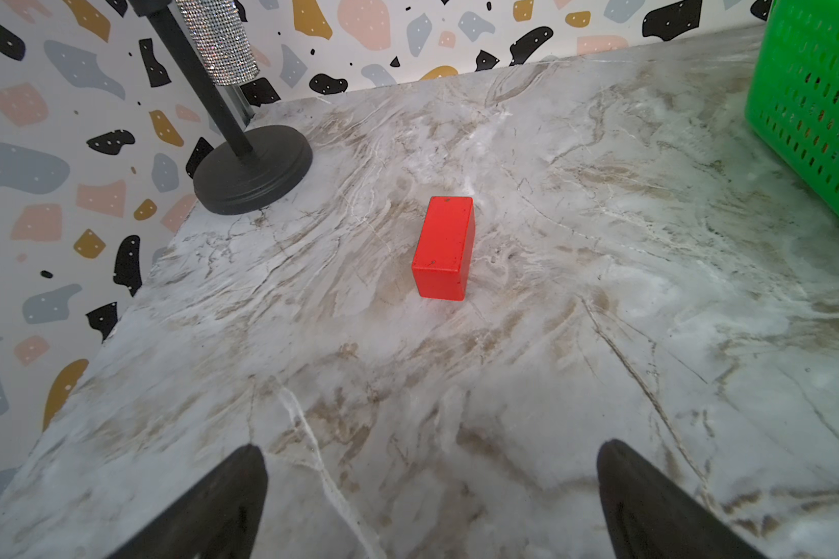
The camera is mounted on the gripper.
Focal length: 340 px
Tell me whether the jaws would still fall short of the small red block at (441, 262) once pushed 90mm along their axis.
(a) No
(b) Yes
(b) Yes
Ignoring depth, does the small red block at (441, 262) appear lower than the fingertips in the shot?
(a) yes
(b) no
(b) no
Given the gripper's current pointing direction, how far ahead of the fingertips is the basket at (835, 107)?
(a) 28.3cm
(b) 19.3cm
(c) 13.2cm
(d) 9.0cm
(c) 13.2cm
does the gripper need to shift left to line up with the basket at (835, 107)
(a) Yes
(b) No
(b) No
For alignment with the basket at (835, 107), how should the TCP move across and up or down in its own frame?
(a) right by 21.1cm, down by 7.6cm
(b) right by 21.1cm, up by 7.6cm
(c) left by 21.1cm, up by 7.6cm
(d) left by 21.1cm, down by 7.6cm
(b) right by 21.1cm, up by 7.6cm
